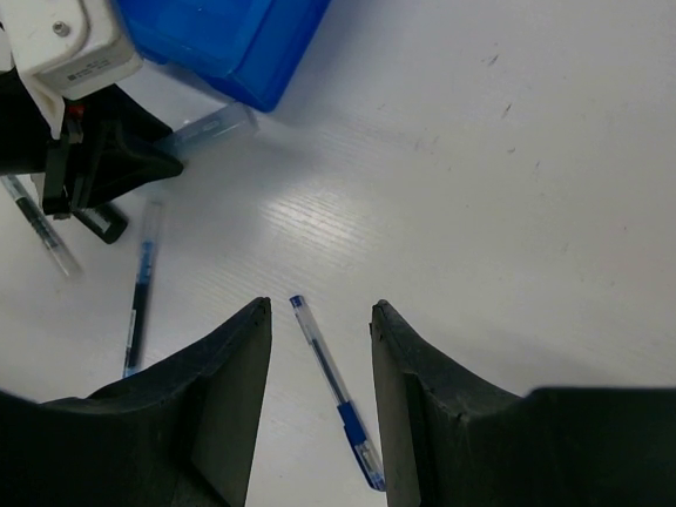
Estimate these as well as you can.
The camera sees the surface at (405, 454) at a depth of 8 cm.
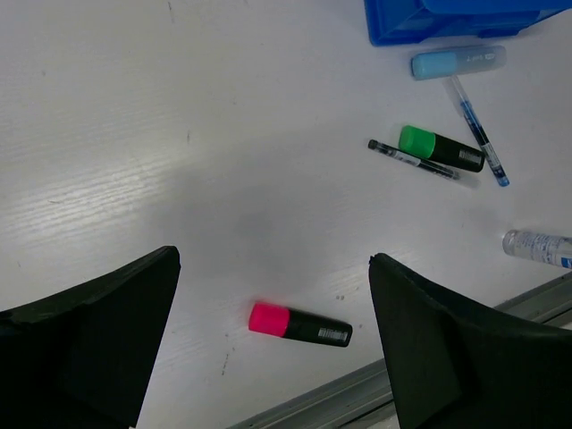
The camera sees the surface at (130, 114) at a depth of 29 cm.
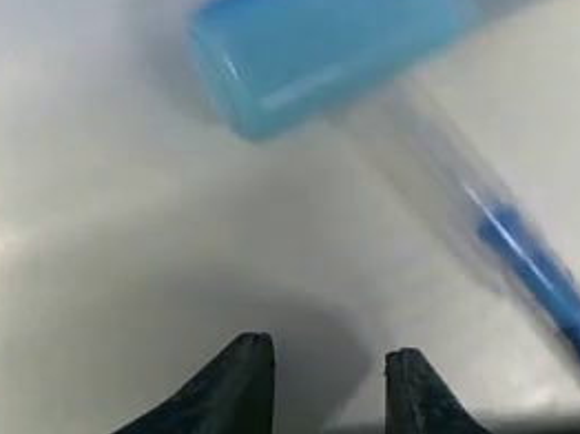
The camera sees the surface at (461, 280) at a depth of 16 cm.
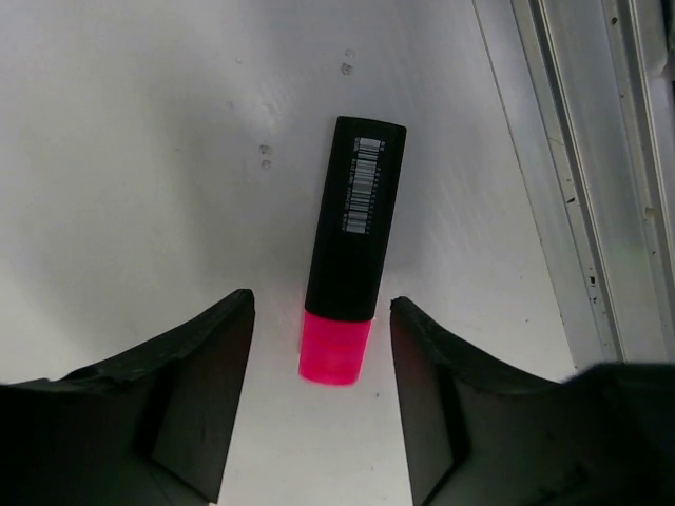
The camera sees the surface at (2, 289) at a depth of 17 cm.
